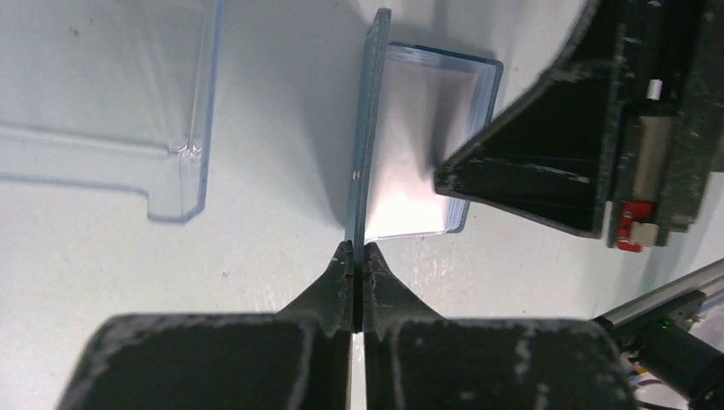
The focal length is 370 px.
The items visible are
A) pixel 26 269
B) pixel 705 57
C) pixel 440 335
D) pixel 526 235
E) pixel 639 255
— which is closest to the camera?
pixel 440 335

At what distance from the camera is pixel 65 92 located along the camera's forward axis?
0.131m

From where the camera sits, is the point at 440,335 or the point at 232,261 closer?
the point at 440,335

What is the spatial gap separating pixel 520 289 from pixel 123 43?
30.1cm

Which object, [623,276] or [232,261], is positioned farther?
[623,276]

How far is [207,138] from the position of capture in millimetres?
157

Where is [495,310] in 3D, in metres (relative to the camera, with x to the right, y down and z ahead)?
(0.106, 0.085, 0.296)

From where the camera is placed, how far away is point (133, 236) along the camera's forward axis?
0.525 feet

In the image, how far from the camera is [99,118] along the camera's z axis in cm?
13.8

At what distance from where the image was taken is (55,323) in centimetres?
16.1

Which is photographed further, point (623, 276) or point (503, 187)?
point (623, 276)

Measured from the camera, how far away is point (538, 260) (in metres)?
0.293

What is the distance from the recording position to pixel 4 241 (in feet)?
0.463

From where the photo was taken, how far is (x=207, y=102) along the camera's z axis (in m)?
0.152

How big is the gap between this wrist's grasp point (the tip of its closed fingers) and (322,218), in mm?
53

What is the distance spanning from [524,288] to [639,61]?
0.745 ft

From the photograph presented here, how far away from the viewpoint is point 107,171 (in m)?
0.146

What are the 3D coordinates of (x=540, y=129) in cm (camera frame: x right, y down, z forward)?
(7.1, -3.1, 14.7)

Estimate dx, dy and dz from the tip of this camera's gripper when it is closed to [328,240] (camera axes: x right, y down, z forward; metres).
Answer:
(-0.018, 0.000, 0.054)

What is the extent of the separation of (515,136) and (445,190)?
45 millimetres

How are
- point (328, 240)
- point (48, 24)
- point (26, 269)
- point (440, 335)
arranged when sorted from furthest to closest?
point (328, 240)
point (26, 269)
point (48, 24)
point (440, 335)

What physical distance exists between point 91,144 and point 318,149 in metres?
0.092

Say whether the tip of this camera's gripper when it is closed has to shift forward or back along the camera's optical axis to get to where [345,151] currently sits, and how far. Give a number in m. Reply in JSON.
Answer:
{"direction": "forward", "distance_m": 0.038}

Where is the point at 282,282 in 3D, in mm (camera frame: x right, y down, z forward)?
(-45, 42, 201)

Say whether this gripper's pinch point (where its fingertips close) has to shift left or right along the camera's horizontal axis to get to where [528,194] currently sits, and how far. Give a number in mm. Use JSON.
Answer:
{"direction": "right", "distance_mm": 74}

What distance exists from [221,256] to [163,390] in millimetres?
160

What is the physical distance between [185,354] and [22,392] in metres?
0.207
